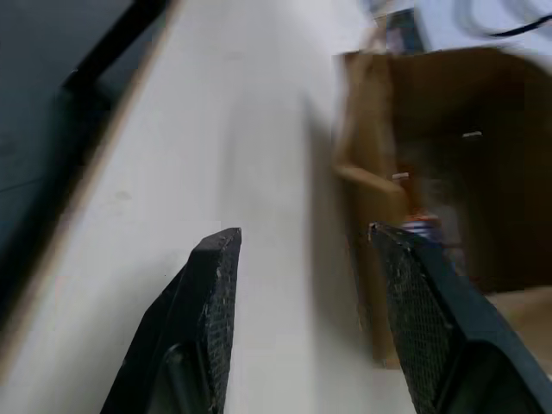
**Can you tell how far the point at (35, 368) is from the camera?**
8.4 centimeters

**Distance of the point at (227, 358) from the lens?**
8.1 centimeters

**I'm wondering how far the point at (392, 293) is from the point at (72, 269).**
9.0 centimeters

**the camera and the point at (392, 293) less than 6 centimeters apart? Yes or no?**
No

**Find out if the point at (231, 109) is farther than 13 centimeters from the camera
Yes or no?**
Yes

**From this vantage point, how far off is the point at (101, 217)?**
11.0 centimeters

